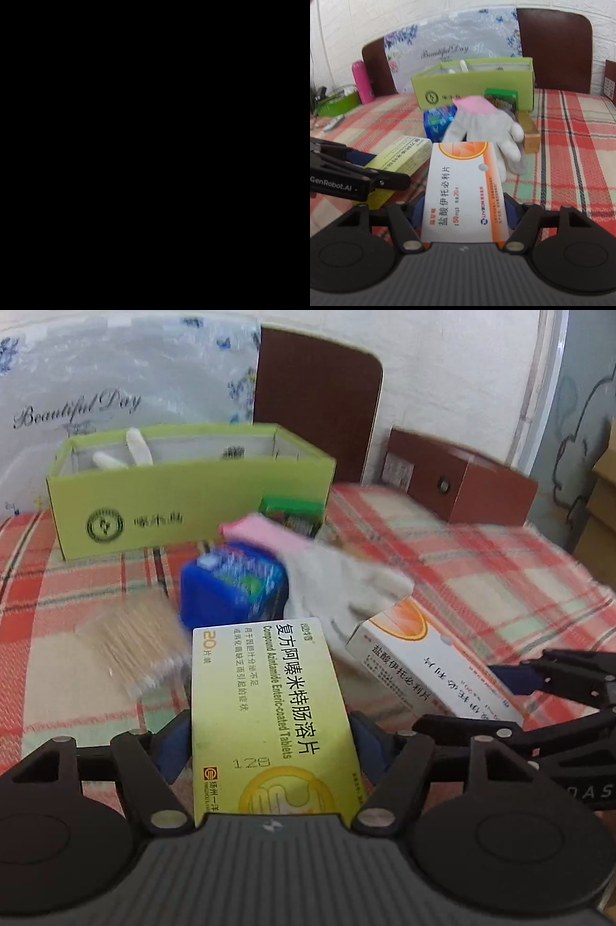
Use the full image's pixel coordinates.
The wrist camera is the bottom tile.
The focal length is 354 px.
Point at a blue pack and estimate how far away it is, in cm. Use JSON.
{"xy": [235, 590], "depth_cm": 20.8}
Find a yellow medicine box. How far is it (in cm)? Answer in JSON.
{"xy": [273, 718], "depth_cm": 14.2}
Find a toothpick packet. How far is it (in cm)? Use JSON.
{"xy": [139, 642], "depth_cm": 23.4}
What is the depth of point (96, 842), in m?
0.050
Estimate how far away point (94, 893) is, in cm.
3.8
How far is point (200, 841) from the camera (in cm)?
5.5
